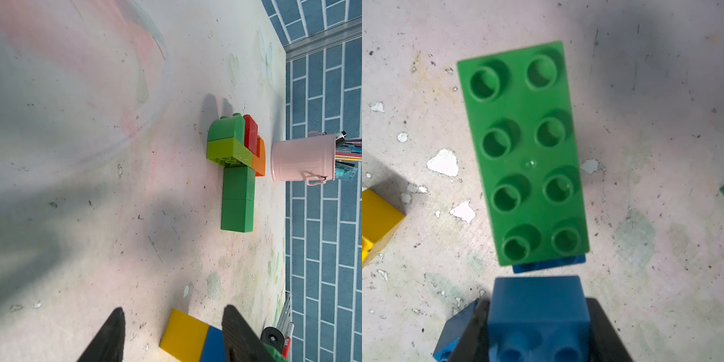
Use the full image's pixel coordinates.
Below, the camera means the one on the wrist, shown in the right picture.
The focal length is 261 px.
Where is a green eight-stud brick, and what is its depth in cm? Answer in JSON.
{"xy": [525, 152], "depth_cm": 8.0}
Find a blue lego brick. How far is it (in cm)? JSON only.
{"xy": [536, 322], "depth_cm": 7.6}
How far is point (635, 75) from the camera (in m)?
0.17
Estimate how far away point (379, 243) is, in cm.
16.3
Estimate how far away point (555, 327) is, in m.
0.08
